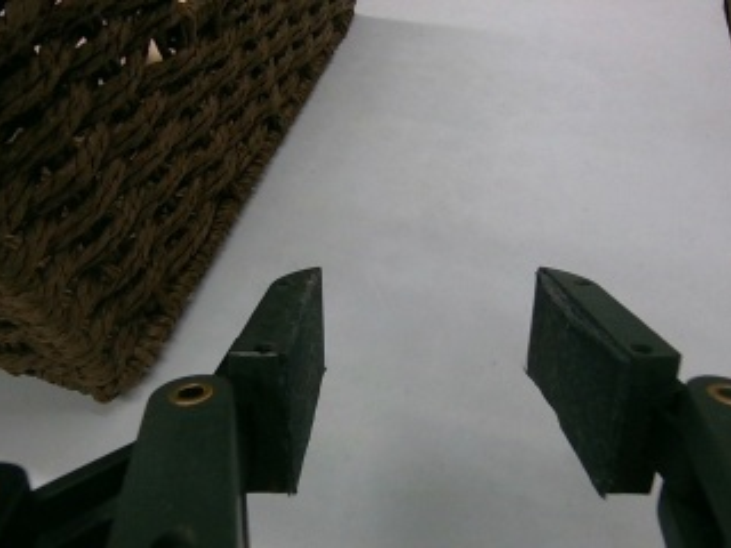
The estimated depth of the spot at column 85, row 489 from the camera is 2.4 inches.
The spot at column 537, row 234 is more remote from the camera than the spot at column 1, row 403 by 1.3 inches.
The spot at column 12, row 151 has a depth from the camera of 4.1 inches.
Between the spot at column 263, row 97 and the spot at column 87, row 135, the one that comes first in depth is the spot at column 87, row 135.
The spot at column 124, row 247 lies at roughly 5.5 inches from the camera.
Going straight from the spot at column 85, row 489 to the spot at column 124, row 247 covers 3.6 inches.
